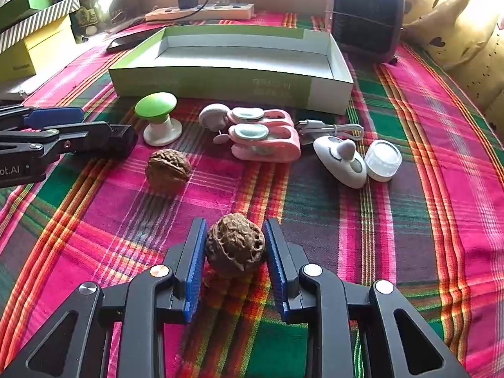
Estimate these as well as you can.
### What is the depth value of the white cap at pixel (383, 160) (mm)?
144 mm

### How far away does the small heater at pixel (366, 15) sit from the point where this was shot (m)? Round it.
0.25 m

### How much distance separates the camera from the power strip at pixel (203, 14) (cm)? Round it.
46 cm

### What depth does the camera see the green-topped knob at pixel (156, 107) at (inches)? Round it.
7 in

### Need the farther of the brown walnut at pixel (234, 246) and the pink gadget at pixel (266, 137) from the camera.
the pink gadget

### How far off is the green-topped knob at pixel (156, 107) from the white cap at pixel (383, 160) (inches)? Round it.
7 in

